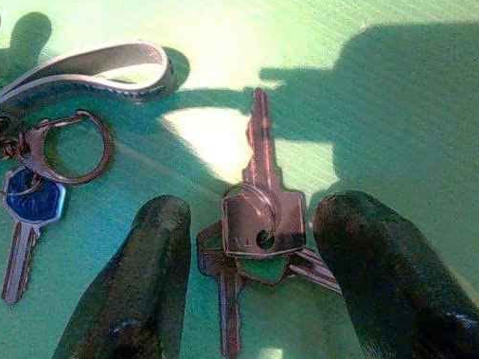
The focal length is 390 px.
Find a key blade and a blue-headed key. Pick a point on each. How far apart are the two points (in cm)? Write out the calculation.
Key blade: pixel (25, 237), depth ~ 11.7 cm
Blue-headed key: pixel (33, 210), depth ~ 11.5 cm
Difference across the image ~ 0.9 cm
Depth difference = 11.7 - 11.5 = 0.2 cm
Total distance = sqrt(difference across the image**2 + depth difference**2) = sqrt(0.9**2 + 0.2**2) = 0.9 cm
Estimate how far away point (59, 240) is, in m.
0.118
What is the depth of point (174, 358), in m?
0.081
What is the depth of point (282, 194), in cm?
10.6
